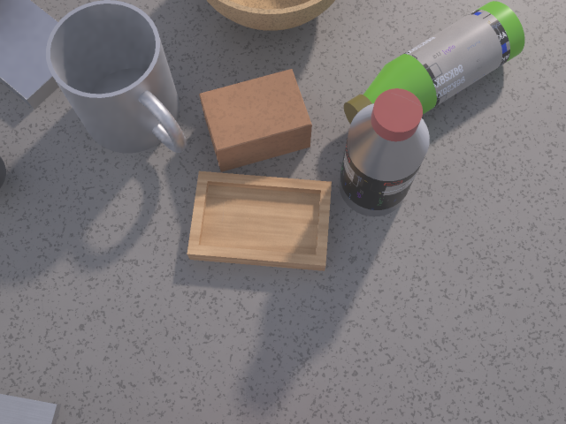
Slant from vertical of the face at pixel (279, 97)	90°
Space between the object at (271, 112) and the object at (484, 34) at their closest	1.2 inches
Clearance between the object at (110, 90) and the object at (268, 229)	0.8 inches
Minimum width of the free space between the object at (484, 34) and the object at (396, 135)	0.2 inches
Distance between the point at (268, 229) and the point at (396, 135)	5.4 inches
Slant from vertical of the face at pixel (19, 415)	90°
